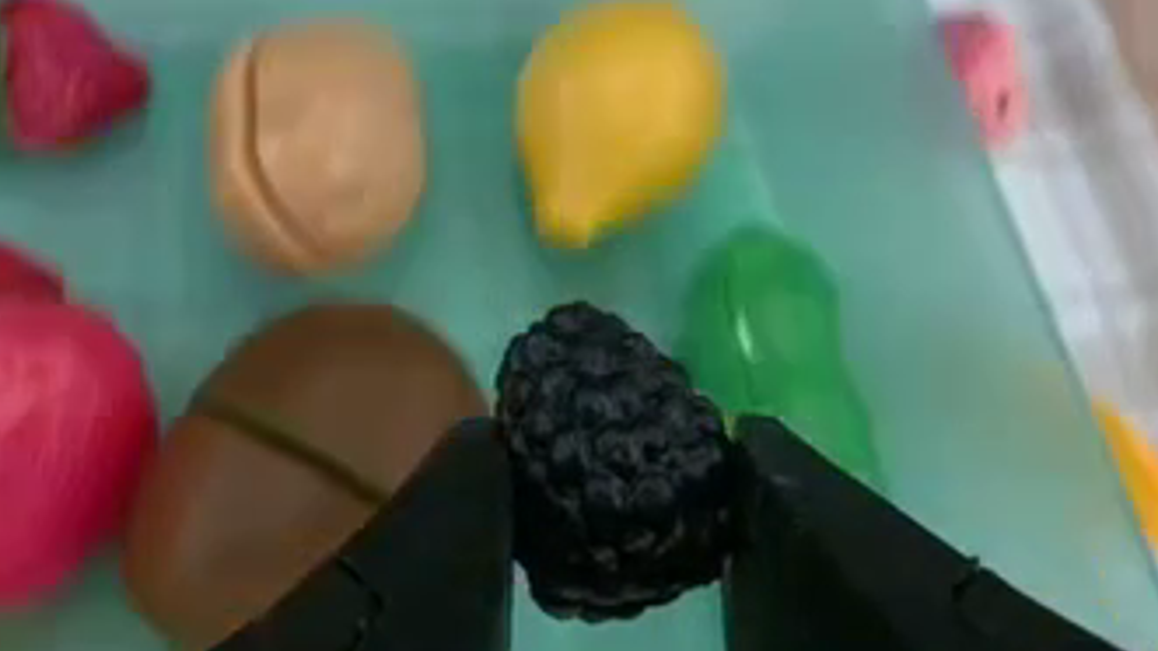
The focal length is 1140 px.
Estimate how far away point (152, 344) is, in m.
0.22
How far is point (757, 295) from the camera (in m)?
0.22
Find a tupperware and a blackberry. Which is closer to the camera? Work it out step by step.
Tupperware: pixel (921, 89), depth ≈ 20.9 cm
Blackberry: pixel (613, 463), depth ≈ 9.7 cm
Comparison: 9.7 < 20.9
Closer to the camera: blackberry
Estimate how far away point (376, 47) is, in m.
0.23
